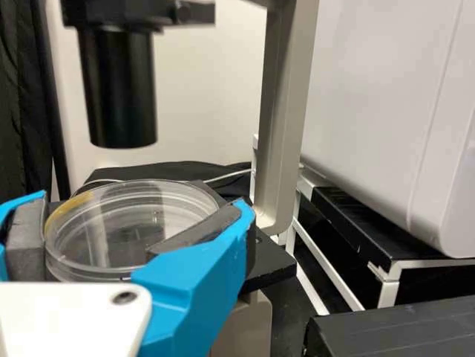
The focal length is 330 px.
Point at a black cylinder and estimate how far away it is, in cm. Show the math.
Position in the image: (116, 59)
Endpoints: (114, 32), (125, 147)
Apparent size = sqrt((125 - 114)^2 + (147 - 32)^2) = 116 px
True size ≈ 6.7 cm
Depth = focal length * true size / apparent size = 330 * 6.7 / 116 = 19.1 cm
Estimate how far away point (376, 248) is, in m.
0.30
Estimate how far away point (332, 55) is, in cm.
38.8
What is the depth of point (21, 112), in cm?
82.0
